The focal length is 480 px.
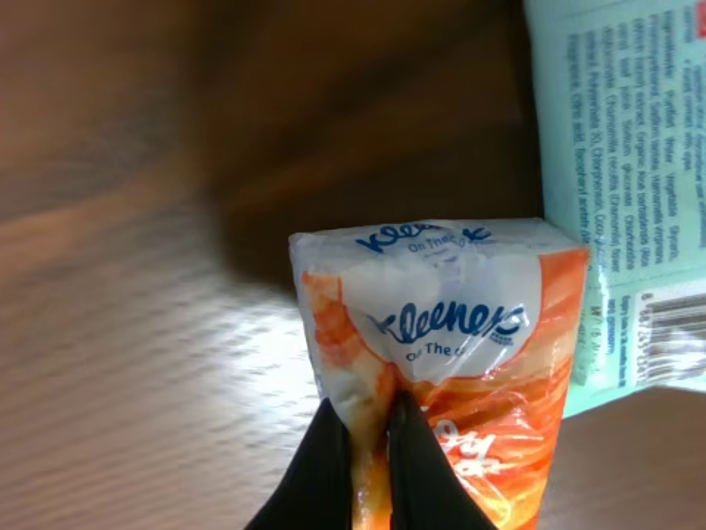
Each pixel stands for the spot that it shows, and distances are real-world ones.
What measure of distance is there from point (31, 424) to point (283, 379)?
0.063 m

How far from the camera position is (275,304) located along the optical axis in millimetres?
107

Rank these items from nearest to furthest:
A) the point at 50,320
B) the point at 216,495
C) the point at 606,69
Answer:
the point at 606,69
the point at 50,320
the point at 216,495

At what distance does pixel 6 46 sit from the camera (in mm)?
85

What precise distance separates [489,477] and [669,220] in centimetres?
6.4

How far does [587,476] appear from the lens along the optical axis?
12.9cm

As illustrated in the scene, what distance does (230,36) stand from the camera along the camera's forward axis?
0.283ft

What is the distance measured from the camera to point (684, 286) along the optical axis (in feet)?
0.317

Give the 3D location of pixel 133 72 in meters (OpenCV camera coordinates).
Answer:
(-0.040, -0.035, 0.088)

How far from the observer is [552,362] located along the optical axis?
94mm

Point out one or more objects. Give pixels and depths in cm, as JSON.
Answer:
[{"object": "Kleenex pack", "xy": [443, 346], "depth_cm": 8.9}, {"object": "wipes", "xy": [661, 192], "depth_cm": 9.1}]

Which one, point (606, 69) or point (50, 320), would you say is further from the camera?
point (50, 320)

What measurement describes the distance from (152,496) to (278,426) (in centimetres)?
4.1

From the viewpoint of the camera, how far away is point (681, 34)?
8.2cm

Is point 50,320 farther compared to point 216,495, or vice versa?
point 216,495

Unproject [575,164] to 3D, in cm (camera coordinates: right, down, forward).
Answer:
(4.3, -2.0, 9.1)

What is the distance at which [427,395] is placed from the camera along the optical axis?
9.1 cm

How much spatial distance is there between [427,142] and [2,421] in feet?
0.391
